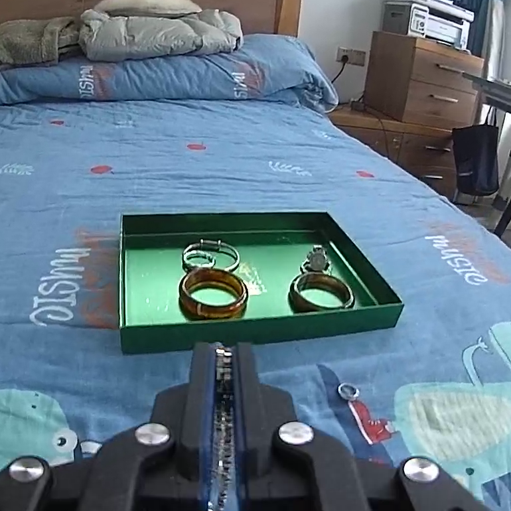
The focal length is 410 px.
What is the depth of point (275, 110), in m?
1.378
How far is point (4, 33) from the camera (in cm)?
119.5
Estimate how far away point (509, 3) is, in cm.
154.0
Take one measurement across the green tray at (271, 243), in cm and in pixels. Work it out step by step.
Actual span ~ 31.3 cm
Opposite edges: (119, 284), (382, 278)
Span in pixels = sqrt((382 - 119)**2 + (284 - 278)**2) = 263 px
